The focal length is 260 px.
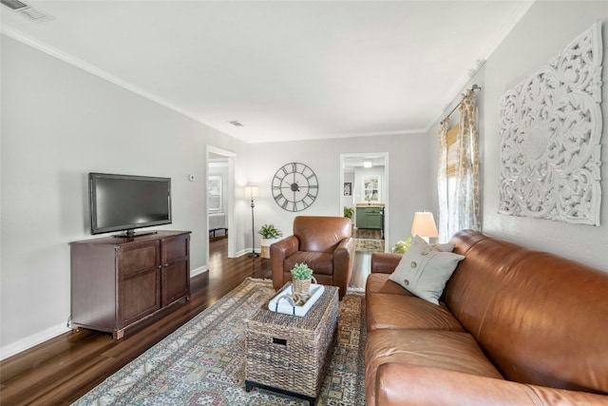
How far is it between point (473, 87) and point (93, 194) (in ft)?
11.8

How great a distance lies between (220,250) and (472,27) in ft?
18.2

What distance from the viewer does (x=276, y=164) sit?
5574 mm

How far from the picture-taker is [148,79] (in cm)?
276

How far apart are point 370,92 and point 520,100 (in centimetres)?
167

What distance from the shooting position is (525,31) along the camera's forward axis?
1.71 meters

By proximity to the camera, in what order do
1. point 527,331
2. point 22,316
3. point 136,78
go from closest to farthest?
point 527,331 < point 22,316 < point 136,78

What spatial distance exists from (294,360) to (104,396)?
3.89ft

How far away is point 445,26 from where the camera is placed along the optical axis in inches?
75.2

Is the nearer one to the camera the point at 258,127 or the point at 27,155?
the point at 27,155

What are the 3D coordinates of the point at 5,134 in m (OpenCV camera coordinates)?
(-2.23, -0.51, 1.92)

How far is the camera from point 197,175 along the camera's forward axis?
4.03 meters

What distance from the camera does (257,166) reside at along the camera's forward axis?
5688 mm

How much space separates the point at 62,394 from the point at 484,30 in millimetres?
3835

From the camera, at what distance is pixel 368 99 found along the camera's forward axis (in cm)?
331

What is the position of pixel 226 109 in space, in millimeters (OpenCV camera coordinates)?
(-1107, -1332, 3678)

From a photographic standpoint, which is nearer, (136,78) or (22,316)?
(22,316)

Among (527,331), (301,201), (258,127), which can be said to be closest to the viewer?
(527,331)

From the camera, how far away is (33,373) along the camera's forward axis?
1.78 meters

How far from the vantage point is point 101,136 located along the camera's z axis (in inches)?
103

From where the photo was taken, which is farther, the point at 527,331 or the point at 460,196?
the point at 460,196

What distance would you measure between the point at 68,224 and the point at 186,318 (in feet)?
4.51

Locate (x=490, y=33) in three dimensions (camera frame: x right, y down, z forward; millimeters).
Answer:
(1453, -1317, 2002)
